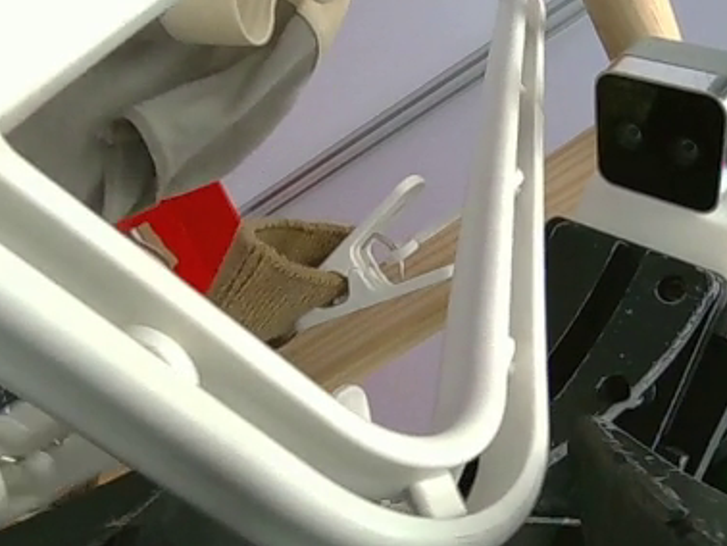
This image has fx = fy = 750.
Of the pair pixel (204, 368) and pixel (310, 133), the one farther out is pixel (310, 133).
The estimated depth of pixel (483, 264) from the camera is 15.0 cm.
The distance of pixel (193, 470) from pixel (39, 233) is about 2.9 cm.
Between pixel (483, 264) and pixel (685, 273), the distance is 7.5 cm.
Between pixel (39, 233) and pixel (685, 273), the nearer to the camera turns out to be pixel (39, 233).
